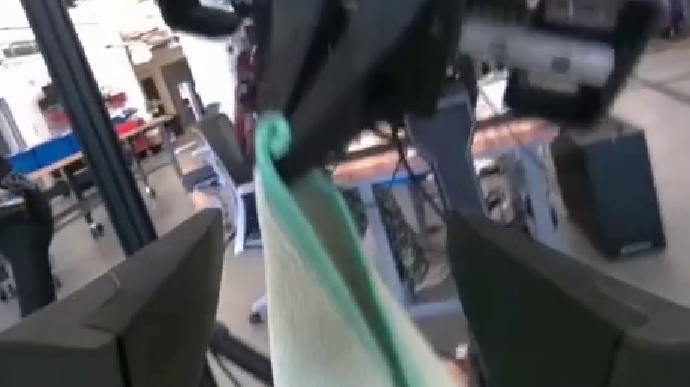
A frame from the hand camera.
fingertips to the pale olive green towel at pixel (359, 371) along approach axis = 1.0 centimetres.
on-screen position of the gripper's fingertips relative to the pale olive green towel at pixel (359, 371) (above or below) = Above.
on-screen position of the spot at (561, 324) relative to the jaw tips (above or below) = Below.
